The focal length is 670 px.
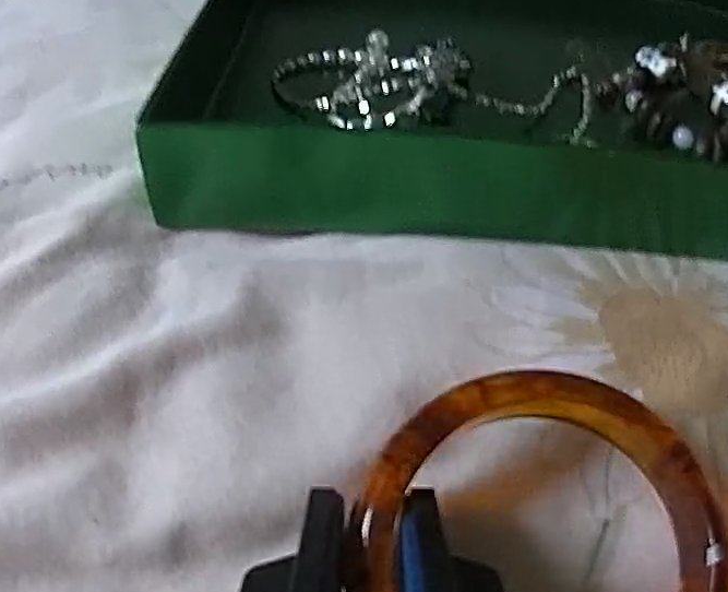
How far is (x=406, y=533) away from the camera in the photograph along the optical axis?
0.336 feet

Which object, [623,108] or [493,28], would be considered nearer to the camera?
[623,108]

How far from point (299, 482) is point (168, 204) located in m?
0.089

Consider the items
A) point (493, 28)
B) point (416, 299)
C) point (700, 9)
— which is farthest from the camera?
point (700, 9)

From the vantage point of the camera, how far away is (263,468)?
13.6 centimetres

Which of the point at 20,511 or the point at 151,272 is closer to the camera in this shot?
the point at 20,511

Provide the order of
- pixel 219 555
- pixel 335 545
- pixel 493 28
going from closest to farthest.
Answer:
pixel 335 545, pixel 219 555, pixel 493 28

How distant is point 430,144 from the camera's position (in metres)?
0.165

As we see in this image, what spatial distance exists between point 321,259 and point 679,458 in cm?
10.2

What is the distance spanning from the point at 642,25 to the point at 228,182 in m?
0.241

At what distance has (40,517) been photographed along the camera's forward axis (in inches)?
4.93

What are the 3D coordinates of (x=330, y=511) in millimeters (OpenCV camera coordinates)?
(-6, 36, 107)

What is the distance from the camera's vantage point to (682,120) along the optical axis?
22.3 cm

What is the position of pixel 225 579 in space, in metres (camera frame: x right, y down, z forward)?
(-0.027, 0.055, 0.120)

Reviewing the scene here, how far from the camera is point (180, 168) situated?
17.2 centimetres

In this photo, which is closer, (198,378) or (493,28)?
(198,378)

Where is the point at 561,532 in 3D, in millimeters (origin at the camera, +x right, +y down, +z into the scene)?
(41, 48, 127)

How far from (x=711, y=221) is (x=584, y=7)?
0.603 ft

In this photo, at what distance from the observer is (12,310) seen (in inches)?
6.42

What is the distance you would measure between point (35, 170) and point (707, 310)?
8.35 inches

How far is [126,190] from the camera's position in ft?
0.636

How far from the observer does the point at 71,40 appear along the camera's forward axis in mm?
271

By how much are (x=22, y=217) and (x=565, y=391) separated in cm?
16.3
